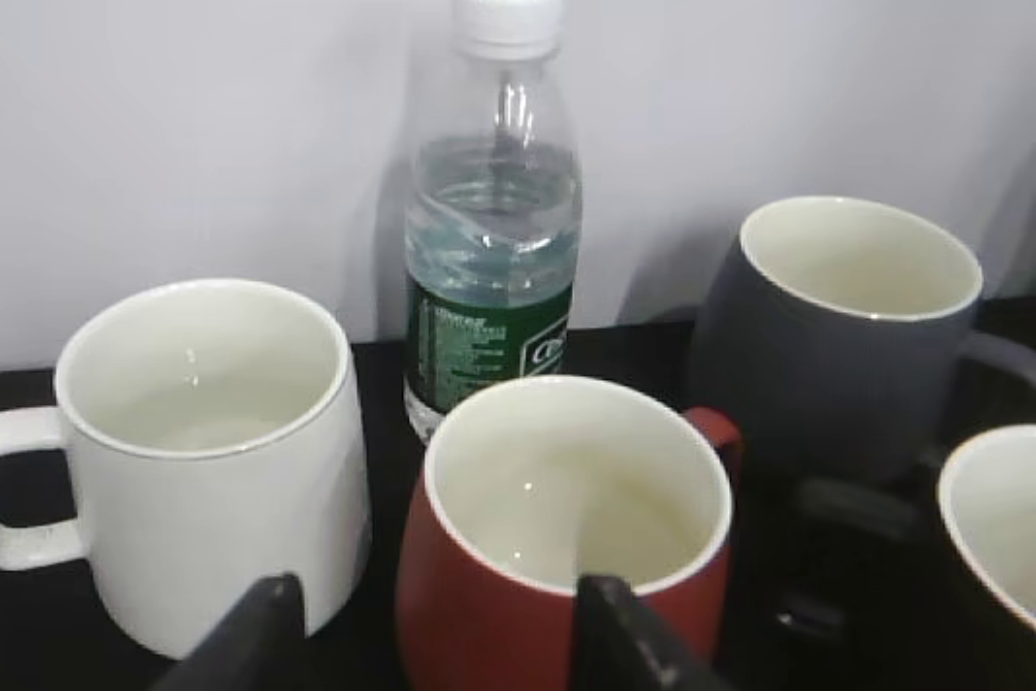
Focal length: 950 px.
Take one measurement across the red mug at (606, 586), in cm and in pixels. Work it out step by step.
True span: about 7.7 cm
Edges: (403, 553), (720, 606)
Apparent span = sqrt((720 - 403)^2 + (606 - 553)^2) = 321 px
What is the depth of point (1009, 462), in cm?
24.2
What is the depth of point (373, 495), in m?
0.326
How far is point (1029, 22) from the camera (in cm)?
35.8
